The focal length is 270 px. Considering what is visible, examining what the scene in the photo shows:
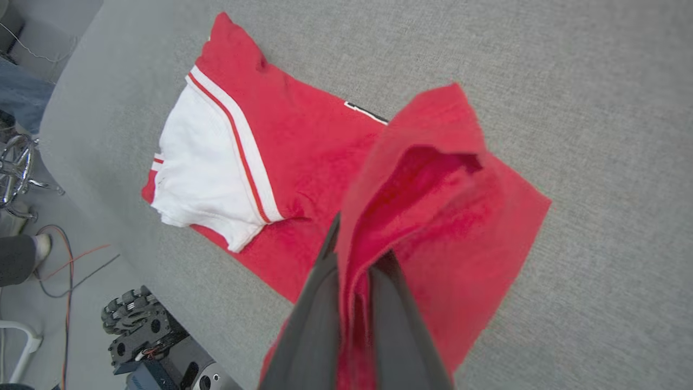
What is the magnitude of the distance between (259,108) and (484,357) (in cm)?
22.5

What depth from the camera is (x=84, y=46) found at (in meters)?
0.363

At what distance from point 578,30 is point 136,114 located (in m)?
0.404

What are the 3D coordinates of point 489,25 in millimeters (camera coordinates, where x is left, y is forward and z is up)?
(-99, 179, 115)

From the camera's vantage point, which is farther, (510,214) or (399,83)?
(399,83)

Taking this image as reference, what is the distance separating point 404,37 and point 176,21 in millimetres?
268

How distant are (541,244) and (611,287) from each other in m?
0.039

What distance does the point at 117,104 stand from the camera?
1.012 feet

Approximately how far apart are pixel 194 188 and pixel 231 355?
13.6cm

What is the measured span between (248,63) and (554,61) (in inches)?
8.68

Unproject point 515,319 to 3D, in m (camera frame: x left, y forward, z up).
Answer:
(-0.095, 0.146, -0.070)

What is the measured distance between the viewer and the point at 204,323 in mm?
224

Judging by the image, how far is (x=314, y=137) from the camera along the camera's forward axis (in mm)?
196

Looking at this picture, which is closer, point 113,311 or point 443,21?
point 443,21

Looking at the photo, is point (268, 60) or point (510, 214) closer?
point (510, 214)

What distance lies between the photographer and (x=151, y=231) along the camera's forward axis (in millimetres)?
263

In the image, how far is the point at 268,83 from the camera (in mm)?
213

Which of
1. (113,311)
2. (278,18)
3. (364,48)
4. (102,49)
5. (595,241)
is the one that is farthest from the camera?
(113,311)

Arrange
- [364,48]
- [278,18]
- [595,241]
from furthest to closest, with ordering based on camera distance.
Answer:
[278,18], [364,48], [595,241]

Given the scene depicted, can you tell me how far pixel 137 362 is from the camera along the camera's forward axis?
0.464m

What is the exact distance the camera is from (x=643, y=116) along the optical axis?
142 mm

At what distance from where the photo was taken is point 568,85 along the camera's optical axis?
0.156 metres

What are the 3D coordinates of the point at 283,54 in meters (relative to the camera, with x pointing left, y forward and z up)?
(0.054, 0.233, 0.122)
